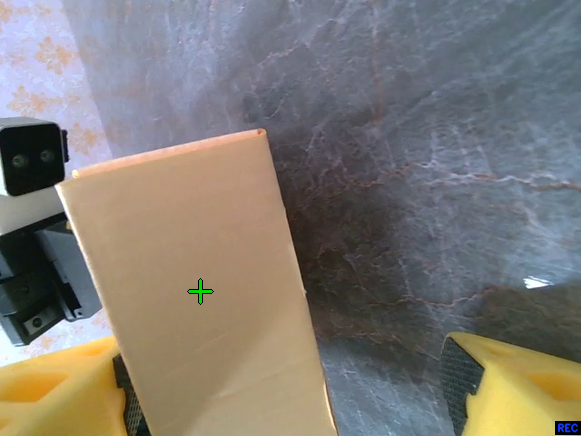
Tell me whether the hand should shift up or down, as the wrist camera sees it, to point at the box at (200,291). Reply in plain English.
It has to go up to point at the box at (200,291).
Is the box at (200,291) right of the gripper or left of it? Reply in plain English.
Left for the box at (200,291).
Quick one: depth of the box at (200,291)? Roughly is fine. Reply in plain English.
Somewhere near 3 inches.
